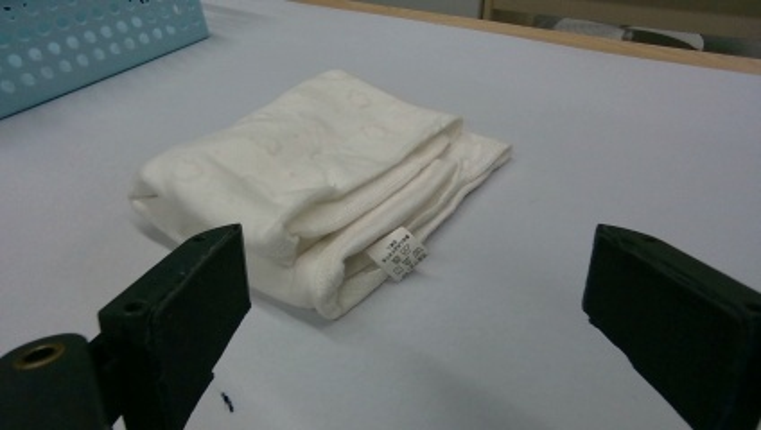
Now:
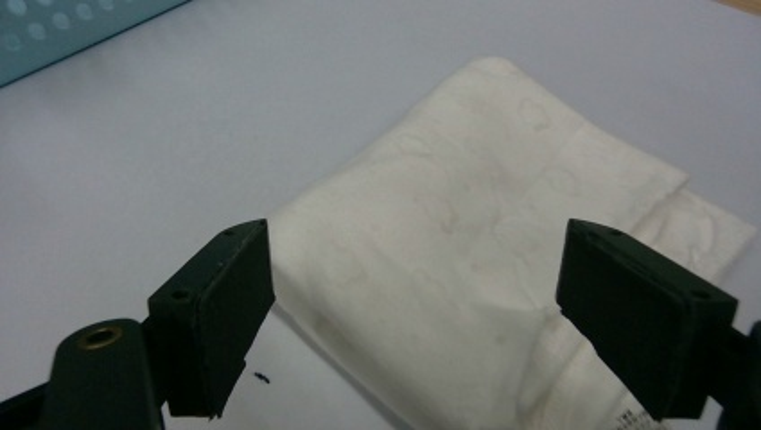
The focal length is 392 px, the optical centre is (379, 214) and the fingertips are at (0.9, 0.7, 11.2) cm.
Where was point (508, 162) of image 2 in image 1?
[334, 124]
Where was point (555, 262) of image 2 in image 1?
[358, 170]
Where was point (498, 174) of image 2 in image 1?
[323, 129]
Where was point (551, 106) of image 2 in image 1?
[373, 93]
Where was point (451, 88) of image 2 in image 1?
[298, 87]
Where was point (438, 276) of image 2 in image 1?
[264, 179]
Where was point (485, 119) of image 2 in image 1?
[320, 101]
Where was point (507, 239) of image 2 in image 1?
[322, 161]
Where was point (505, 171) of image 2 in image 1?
[330, 128]
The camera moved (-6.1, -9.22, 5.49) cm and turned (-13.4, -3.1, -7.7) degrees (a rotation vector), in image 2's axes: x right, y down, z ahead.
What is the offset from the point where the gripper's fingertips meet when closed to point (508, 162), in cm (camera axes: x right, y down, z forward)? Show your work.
Match in image 1: (334, 124)
Lens distortion: small
Without the rotation = (334, 124) rotated by (13.4, 3.1, 7.7) degrees = (372, 16)
Shift in y = 16 - 162 = -146 px
Pixels from centre = 16 - 214 = -198 px
Depth = (focal length * move down - pixels from centre * move ahead) / shift = (392 * (-9.22) - (-198) * 5.49) / (-146) = (-3614.24 - (-1087.02)) / (-146) = -2527.22 / (-146) = 17.3 cm
Right of the camera = (x - centre x) * depth / focal length = (508 - 379) * 17.3 / 392 = 5.7 cm
Down from the camera = (y - centre y) * depth / focal length = (162 - 214) * 17.3 / 392 = -2.3 cm
Offset = (right, down, depth) - fingertips = (5.7, -2.3, 17.3) - (0.9, 0.7, 11.2) = (4.8, -3.0, 6.1) cm
If I closed now, would that point be between the fingertips? no
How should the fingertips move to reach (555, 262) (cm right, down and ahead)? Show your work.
Match in image 1: (358, 170)
Lens distortion: small
Without the rotation = (358, 170) rotated by (13.4, 3.1, 7.7) degrees = (392, 72)
Shift in y = 72 - 262 = -190 px
Pixels from centre = 72 - 214 = -142 px
Depth = (focal length * move down - pixels from centre * move ahead) / shift = (392 * (-9.22) - (-142) * 5.49) / (-190) = (-3614.24 - (-779.58)) / (-190) = -2834.66 / (-190) = 14.9 cm
Right of the camera = (x - centre x) * depth / focal length = (555 - 379) * 14.9 / 392 = 6.7 cm
Down from the camera = (y - centre y) * depth / focal length = (262 - 214) * 14.9 / 392 = 1.8 cm
Offset = (right, down, depth) - fingertips = (6.7, 1.8, 14.9) - (0.9, 0.7, 11.2) = (5.8, 1.1, 3.7) cm
If I closed now, would that point be between the fingertips? no
